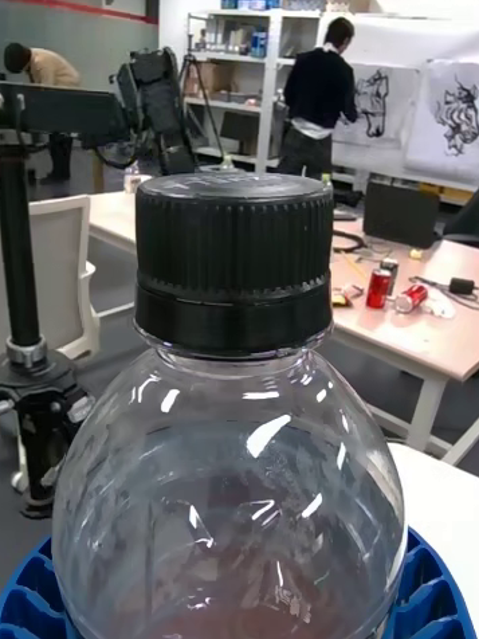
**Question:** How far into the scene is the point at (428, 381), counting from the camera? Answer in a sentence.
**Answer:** The distance from the camera to the point at (428, 381) is 1237mm.

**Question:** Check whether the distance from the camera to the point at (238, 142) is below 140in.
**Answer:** no

